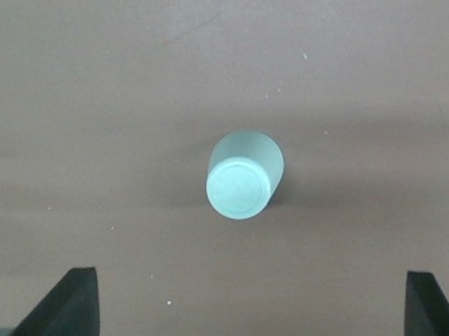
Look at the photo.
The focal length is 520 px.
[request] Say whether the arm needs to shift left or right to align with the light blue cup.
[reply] left
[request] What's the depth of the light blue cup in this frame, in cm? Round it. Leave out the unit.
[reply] 45
